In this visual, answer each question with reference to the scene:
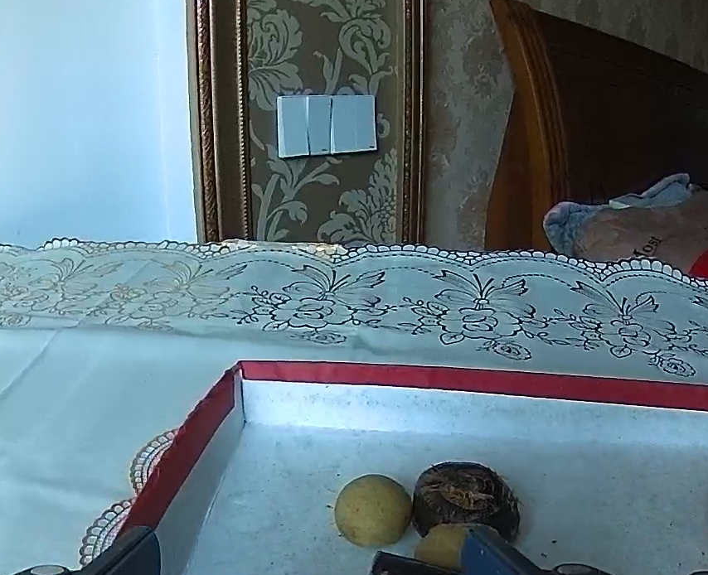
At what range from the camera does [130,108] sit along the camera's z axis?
30.12 inches

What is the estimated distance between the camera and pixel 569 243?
1124 mm

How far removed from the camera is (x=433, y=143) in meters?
1.133

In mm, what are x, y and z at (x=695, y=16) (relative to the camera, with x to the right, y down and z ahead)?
(1181, -984, 1778)

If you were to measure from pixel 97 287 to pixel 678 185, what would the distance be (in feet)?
4.874

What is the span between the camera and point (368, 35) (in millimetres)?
927

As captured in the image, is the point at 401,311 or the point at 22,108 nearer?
the point at 401,311

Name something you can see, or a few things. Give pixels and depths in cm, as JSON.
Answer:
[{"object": "red-rimmed white tray", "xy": [517, 380], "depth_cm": 29.8}, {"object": "dark round fruit", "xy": [468, 497], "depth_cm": 22.2}]

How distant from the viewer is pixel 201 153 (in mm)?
794

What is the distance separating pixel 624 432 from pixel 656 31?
1746 mm

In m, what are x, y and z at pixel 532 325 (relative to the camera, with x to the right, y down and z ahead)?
(0.131, 0.025, 0.443)

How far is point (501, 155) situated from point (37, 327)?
1.000m

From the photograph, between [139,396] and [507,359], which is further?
[507,359]

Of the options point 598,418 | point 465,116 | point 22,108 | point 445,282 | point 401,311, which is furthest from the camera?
point 465,116

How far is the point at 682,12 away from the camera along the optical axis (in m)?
1.705

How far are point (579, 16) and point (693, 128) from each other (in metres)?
0.604

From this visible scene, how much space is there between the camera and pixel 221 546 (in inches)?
8.79

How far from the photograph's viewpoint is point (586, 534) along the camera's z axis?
23.2 cm
